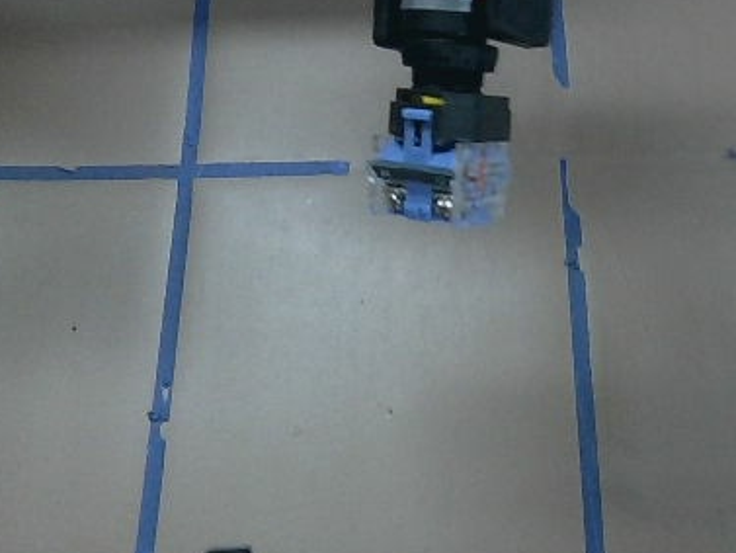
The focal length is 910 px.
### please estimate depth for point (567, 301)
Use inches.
20.6 inches

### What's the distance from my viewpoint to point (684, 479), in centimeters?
48.3 centimeters

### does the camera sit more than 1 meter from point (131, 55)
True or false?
False

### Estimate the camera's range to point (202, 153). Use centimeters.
58.4 centimeters

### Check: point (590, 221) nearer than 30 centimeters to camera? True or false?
False

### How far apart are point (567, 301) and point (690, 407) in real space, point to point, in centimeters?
9.1 centimeters

